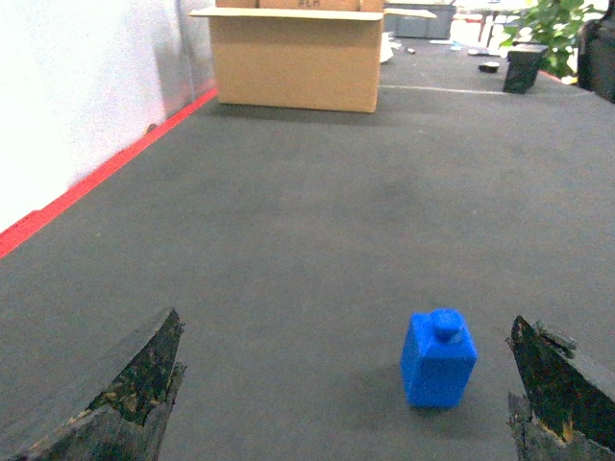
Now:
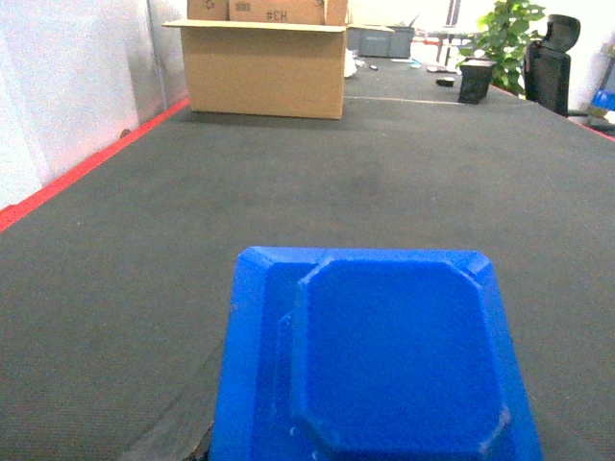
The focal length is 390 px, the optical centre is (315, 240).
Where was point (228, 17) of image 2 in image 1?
[257, 4]
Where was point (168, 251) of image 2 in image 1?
[187, 269]
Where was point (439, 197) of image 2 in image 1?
[481, 209]
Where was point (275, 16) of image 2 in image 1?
[307, 2]
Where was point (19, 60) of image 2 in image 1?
[42, 61]
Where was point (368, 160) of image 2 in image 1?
[403, 163]
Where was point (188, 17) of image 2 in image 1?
[217, 5]
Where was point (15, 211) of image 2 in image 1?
[38, 218]
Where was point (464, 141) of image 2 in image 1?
[509, 140]
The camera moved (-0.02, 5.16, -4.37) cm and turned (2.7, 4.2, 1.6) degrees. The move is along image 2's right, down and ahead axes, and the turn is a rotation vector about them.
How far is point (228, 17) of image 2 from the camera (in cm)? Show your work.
Same point in image 1: (257, 4)
Lens distortion: small
Without the rotation = (257, 4) rotated by (-2.7, -4.2, -1.6) degrees = (223, 27)
Disparity in y = 27 - 17 = 10 px
Pixels from centre = 27 - 240 = -213 px
Depth = (focal length · move down - pixels from centre · move ahead) / disparity = (390 · 5.16 - (-213) · (-4.37)) / 10 = (2012.4 - 930.81) / 10 = 1081.59 / 10 = 108.2 cm
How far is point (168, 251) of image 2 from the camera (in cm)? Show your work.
Same point in image 1: (187, 269)
Lens distortion: small
Without the rotation = (187, 269) rotated by (-2.7, -4.2, -1.6) degrees = (155, 293)
Disparity in y = 293 - 251 = 42 px
Pixels from centre = 293 - 240 = 53 px
Depth = (focal length · move down - pixels from centre · move ahead) / disparity = (390 · 5.16 - 53 · (-4.37)) / 42 = (2012.4 - (-231.61)) / 42 = 2244.01 / 42 = 53.4 cm
